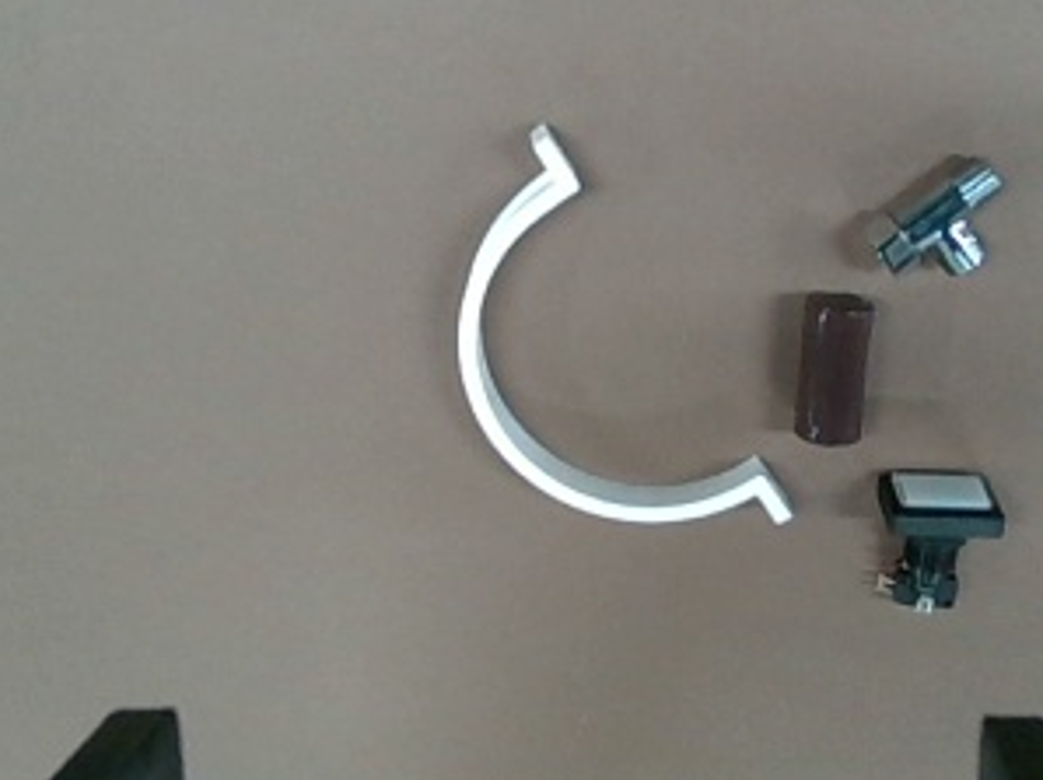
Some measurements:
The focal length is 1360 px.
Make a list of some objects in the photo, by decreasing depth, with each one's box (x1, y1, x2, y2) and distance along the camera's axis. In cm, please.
black plastic part: [878, 469, 1004, 609]; 61.0 cm
white curved plastic part: [458, 122, 791, 525]; 59.3 cm
dark brown cylinder: [794, 294, 875, 448]; 57.5 cm

